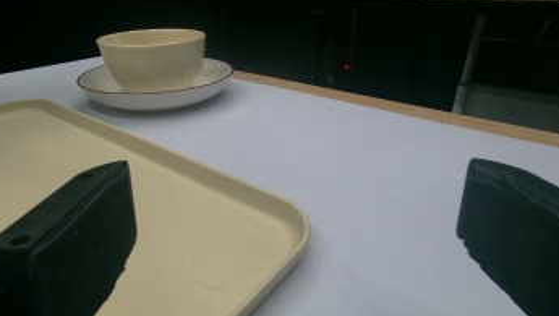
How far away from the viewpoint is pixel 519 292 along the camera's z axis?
75mm

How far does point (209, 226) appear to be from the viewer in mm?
205

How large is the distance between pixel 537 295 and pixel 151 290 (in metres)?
0.148

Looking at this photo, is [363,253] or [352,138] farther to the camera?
[352,138]

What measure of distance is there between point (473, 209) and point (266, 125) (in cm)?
27.5

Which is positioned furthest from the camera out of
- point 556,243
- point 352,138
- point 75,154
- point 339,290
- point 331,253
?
point 352,138

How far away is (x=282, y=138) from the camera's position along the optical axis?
32.3 centimetres

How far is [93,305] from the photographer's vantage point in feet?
0.227

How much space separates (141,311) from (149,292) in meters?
0.011

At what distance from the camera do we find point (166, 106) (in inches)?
14.09

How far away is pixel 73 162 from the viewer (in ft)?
0.882

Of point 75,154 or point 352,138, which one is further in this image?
point 352,138

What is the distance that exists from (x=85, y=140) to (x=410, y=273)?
28.0cm

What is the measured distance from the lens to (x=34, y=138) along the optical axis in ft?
1.010

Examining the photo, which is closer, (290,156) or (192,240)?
(192,240)

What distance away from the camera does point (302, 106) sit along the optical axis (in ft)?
1.318

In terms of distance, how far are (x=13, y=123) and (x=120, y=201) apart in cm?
34.8

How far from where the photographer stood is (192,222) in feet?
0.682

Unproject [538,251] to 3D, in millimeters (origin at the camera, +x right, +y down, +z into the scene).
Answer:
(50, 18, 70)

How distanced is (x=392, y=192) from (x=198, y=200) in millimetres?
133

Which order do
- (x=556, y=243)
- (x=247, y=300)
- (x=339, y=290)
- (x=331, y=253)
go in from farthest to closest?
(x=331, y=253) > (x=339, y=290) > (x=247, y=300) > (x=556, y=243)

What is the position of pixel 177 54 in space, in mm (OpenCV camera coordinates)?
(-107, -108, 361)

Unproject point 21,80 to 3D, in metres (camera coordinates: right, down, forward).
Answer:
(-0.369, -0.111, 0.484)
